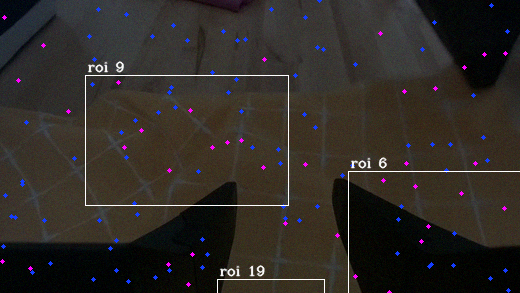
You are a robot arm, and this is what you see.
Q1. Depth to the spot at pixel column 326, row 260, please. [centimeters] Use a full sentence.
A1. The spot at pixel column 326, row 260 lies at roughly 15.9 cm from the camera.

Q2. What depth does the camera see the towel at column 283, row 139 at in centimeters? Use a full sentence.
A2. The towel at column 283, row 139 sits 21.4 cm from the camera.

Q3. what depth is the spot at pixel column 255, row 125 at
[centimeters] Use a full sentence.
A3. From where the picture was taken, the spot at pixel column 255, row 125 is about 21.7 cm away.

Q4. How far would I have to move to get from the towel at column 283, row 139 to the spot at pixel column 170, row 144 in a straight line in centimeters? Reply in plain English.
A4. Straight-line distance, the towel at column 283, row 139 to the spot at pixel column 170, row 144: 9.0 cm.

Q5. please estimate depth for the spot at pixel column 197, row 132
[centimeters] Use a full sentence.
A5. The distance between the camera and the spot at pixel column 197, row 132 comes out to 21.2 cm.

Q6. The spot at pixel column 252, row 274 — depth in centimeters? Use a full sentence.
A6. From the lens, the spot at pixel column 252, row 274 is about 15.5 cm away.

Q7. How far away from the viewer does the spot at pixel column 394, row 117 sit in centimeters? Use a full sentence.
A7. Looking through the camera, the spot at pixel column 394, row 117 is about 21.7 cm away.

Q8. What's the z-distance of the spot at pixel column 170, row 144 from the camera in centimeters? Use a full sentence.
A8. The z-distance from the camera to the spot at pixel column 170, row 144 is 20.6 cm.

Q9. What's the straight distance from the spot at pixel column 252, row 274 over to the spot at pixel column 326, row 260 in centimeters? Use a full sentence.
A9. distance from the spot at pixel column 252, row 274 to the spot at pixel column 326, row 260 is roughly 4.5 cm

